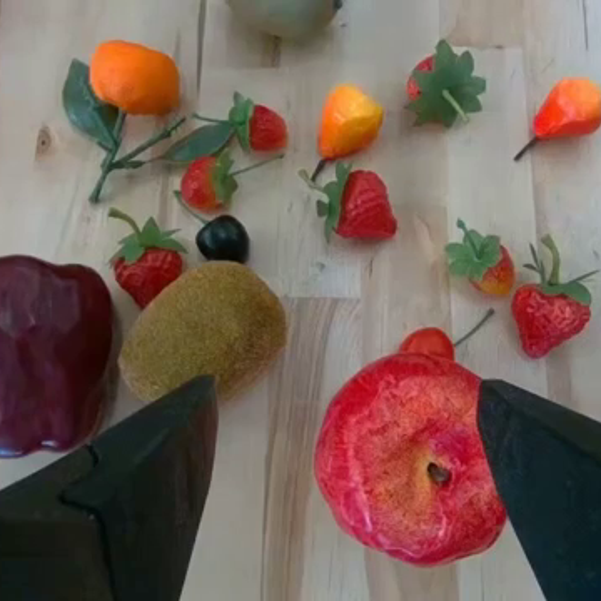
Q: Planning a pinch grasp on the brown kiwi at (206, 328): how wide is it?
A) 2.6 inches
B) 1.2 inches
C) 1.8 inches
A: A
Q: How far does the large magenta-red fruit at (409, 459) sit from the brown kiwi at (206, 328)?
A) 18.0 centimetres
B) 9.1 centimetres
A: B
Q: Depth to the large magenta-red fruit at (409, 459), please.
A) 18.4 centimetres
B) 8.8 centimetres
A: A
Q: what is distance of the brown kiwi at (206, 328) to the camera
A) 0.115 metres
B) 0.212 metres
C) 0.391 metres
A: B
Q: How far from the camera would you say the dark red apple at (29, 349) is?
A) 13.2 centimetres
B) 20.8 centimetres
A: B
